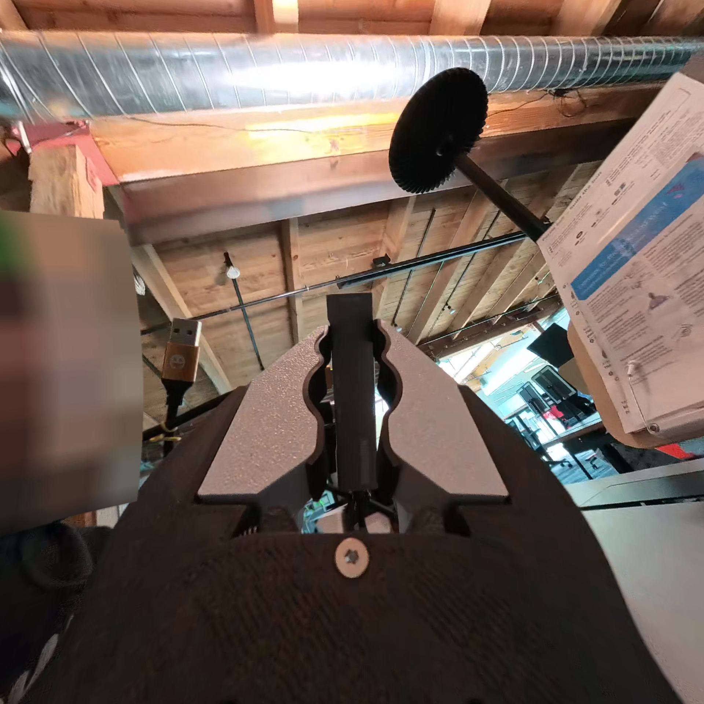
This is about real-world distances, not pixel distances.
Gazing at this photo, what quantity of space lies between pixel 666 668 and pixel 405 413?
1.009 ft

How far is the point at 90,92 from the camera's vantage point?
3.784 feet

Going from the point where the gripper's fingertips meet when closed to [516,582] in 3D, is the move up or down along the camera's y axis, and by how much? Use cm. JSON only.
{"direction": "down", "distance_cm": 5.1}

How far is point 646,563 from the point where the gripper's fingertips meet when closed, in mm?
434

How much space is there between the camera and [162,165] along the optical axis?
1648mm

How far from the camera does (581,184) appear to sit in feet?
14.79

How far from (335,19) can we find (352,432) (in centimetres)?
277.1

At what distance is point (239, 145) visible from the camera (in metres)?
1.72

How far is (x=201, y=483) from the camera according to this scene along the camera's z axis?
65mm

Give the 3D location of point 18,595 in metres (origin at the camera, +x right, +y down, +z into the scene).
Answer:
(-0.257, 0.188, 0.228)

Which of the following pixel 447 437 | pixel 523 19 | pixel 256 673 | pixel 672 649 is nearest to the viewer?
pixel 256 673

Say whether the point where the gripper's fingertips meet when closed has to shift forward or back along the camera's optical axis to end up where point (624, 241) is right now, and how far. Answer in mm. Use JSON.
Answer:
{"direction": "forward", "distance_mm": 284}

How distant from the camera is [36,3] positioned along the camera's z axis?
1.40 meters

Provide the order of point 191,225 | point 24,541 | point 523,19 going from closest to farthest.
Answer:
point 24,541
point 191,225
point 523,19

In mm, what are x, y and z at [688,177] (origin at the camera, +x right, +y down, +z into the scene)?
(416, -215, 365)

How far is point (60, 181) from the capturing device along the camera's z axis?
1.27 m

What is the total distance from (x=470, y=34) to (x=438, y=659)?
117.03 inches

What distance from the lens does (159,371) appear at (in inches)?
151.50

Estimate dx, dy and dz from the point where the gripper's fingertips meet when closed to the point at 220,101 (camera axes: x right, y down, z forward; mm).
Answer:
(-605, -1136, 1203)

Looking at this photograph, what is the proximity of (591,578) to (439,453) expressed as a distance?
0.106ft

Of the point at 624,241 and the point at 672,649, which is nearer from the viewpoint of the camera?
the point at 672,649

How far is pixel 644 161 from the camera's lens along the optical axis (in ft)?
1.43

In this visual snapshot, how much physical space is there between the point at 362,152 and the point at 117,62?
1396 mm

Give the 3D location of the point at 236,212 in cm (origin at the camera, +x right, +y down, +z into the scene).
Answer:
(-64.1, -77.7, 164.1)

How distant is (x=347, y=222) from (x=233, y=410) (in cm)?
344.3

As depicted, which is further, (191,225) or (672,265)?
(191,225)

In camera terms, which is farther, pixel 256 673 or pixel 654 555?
pixel 654 555
